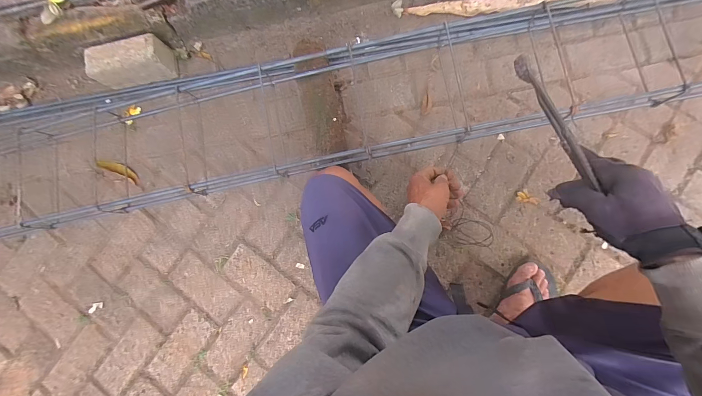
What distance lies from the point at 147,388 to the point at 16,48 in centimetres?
97.4

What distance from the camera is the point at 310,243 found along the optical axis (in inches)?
21.49

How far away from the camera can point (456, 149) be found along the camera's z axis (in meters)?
0.786

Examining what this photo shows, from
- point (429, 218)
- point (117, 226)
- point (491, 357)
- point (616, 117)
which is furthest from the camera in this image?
point (117, 226)

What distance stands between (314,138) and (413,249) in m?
0.353

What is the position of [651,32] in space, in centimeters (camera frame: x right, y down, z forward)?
(77.5, -42.6, 77.0)

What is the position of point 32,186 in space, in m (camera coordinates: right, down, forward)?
(-0.865, -0.032, 0.811)

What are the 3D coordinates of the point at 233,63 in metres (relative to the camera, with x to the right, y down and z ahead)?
(-0.350, -0.401, 0.891)

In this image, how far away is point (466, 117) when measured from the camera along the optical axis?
79.7 cm

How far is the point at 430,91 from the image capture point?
81.3 centimetres

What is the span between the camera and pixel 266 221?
0.823 m

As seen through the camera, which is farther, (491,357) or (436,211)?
(436,211)

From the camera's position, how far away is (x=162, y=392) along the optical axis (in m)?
0.752

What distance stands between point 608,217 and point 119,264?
1053 mm

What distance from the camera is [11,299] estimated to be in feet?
2.647

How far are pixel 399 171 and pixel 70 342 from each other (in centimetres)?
98.0

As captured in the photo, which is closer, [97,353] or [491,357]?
[491,357]

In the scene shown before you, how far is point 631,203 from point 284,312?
72.0cm

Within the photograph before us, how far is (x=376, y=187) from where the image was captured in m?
0.802

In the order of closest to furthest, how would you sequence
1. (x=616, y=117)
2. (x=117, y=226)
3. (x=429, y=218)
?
(x=429, y=218) < (x=616, y=117) < (x=117, y=226)

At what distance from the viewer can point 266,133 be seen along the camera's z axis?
0.854 metres

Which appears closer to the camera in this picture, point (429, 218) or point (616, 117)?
point (429, 218)

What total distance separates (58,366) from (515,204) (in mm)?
1234
